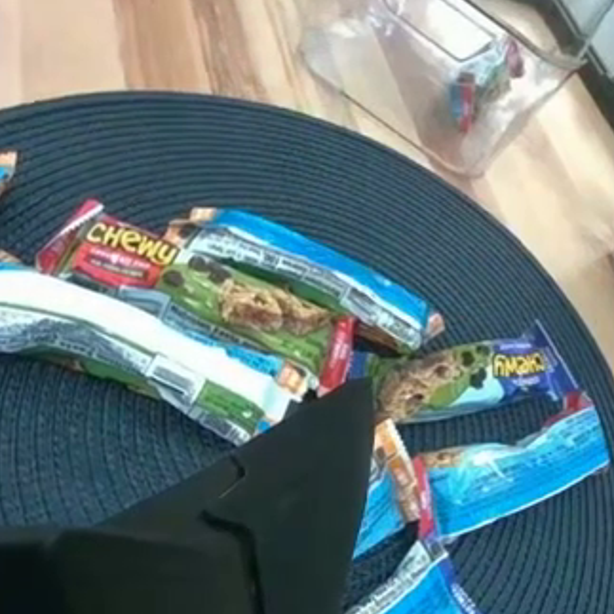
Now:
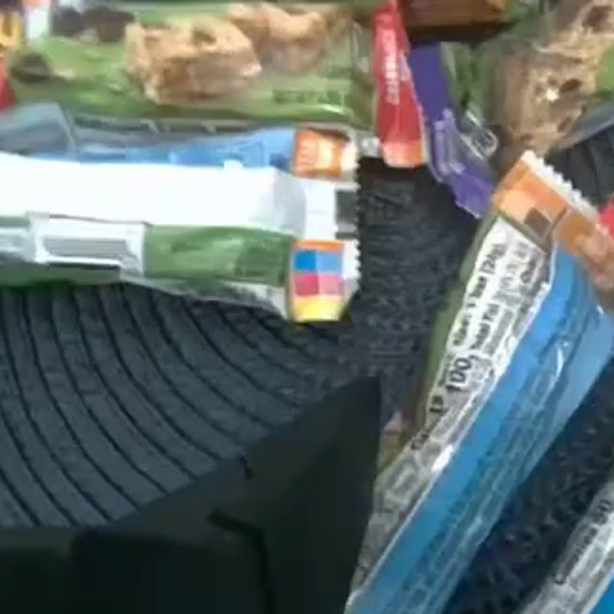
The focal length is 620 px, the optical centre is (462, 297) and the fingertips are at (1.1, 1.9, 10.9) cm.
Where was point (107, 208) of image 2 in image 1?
[192, 363]
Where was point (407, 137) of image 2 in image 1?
[331, 387]
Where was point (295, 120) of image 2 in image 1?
[284, 356]
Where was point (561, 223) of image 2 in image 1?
[391, 459]
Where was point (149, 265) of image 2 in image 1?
[198, 398]
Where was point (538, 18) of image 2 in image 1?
[414, 359]
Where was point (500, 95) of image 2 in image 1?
[384, 386]
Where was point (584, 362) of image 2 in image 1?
[379, 528]
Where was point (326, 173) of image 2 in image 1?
[289, 388]
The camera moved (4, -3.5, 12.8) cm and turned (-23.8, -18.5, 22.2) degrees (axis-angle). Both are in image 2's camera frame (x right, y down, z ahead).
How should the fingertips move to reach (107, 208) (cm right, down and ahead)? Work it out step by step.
Match in image 1: (192, 363)
Lens distortion: small
With the camera's turn undone = (192, 363) rotated by (23.8, 18.5, -22.2) degrees = (396, 164)
Shift in x = 396 - 107 = 289 px
Pixels from centre = 396 - 462 = -66 px
Depth = (focal length · move right - pixels from centre · move ahead) / shift = (620 · 4 - (-66) · 12.8) / 289 = (2480 - (-844.8)) / 289 = 3324.8 / 289 = 11.5 cm
Right of the camera = (x - centre x) · depth / focal length = (107 - 462) · 11.5 / 620 = -6.6 cm
Down from the camera = (y - centre y) · depth / focal length = (208 - 297) · 11.5 / 620 = -1.7 cm
From the fingertips = (right, down, depth) - fingertips = (-6.6, -1.7, 11.5) - (1.1, 1.9, 10.9) = (-7.7, -3.6, 0.6) cm
Between the fingers? no
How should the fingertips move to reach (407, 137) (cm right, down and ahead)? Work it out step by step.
Match in image 1: (331, 387)
Lens distortion: small
With the camera's turn undone = (331, 387) rotated by (23.8, 18.5, -22.2) degrees = (524, 134)
Shift in x = 524 - 407 = 117 px
Pixels from centre = 524 - 462 = 62 px
Depth = (focal length · move right - pixels from centre · move ahead) / shift = (620 · 4 - 62 · 12.8) / 117 = (2480 - 793.6) / 117 = 1686.4 / 117 = 14.4 cm
Right of the camera = (x - centre x) · depth / focal length = (407 - 462) · 14.4 / 620 = -1.3 cm
Down from the camera = (y - centre y) · depth / focal length = (137 - 297) · 14.4 / 620 = -3.7 cm
From the fingertips = (right, down, depth) - fingertips = (-1.3, -3.7, 14.4) - (1.1, 1.9, 10.9) = (-2.4, -5.6, 3.5) cm
Between the fingers? no
